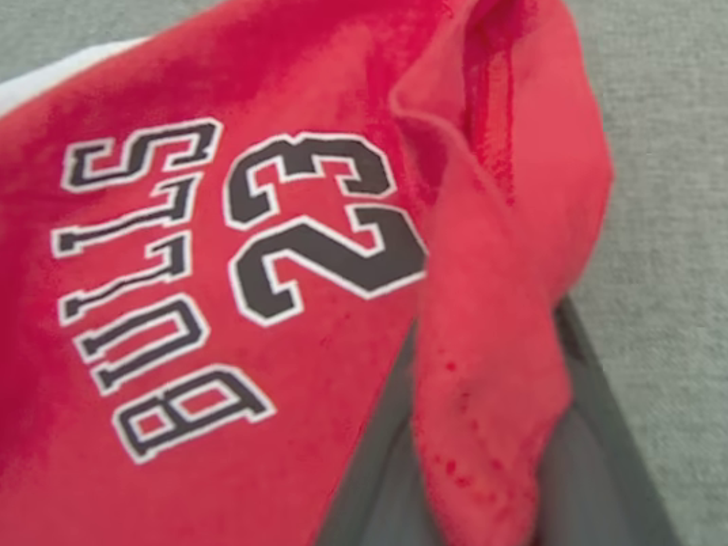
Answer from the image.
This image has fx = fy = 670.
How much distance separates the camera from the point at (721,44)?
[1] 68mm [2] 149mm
[2] 149mm
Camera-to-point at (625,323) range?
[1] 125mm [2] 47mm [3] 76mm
[1] 125mm
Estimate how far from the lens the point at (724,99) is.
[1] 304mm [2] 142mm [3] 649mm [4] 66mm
[2] 142mm
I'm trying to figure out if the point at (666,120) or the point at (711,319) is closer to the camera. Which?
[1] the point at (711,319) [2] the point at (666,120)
[1] the point at (711,319)
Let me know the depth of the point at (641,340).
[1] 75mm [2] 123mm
[2] 123mm
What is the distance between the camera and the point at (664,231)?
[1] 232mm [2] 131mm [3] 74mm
[2] 131mm
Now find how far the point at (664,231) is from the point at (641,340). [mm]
25mm
